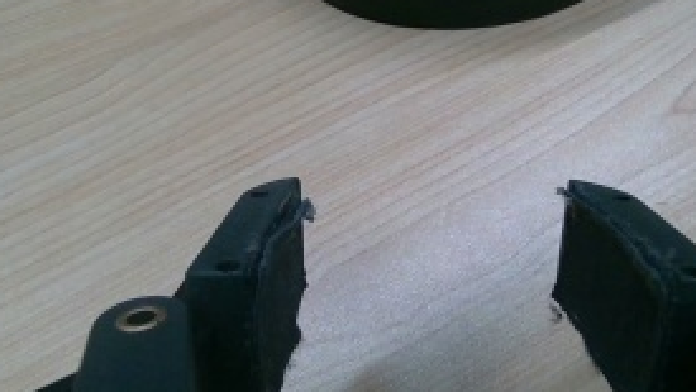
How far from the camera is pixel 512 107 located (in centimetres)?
16.3

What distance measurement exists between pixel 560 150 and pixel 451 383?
0.072 metres

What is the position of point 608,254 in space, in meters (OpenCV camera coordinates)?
(0.040, 0.009, 0.082)

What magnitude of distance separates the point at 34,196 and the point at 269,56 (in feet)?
0.283

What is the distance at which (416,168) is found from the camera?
0.155 metres

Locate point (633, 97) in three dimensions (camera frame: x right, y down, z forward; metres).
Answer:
(0.085, -0.029, 0.157)

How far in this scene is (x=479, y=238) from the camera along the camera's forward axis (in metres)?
0.139

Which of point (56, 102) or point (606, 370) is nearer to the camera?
point (606, 370)

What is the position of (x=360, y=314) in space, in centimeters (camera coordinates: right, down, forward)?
(0.3, 2.9, 13.3)

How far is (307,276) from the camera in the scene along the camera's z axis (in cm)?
14.2

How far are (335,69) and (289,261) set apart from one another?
109 millimetres

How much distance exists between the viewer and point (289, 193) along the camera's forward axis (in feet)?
0.315

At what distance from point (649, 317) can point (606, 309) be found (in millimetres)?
12

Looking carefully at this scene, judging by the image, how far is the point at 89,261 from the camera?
0.155 m

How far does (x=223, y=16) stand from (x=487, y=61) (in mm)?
102

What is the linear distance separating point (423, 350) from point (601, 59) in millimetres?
109

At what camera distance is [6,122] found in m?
0.194

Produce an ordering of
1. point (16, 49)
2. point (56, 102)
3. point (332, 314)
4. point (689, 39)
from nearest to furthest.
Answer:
1. point (332, 314)
2. point (689, 39)
3. point (56, 102)
4. point (16, 49)

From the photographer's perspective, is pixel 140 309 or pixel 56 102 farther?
pixel 56 102

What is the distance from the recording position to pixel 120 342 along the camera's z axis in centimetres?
6.4

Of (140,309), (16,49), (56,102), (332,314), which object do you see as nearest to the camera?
(140,309)

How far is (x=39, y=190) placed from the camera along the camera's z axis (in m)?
0.173

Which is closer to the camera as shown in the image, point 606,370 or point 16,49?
point 606,370
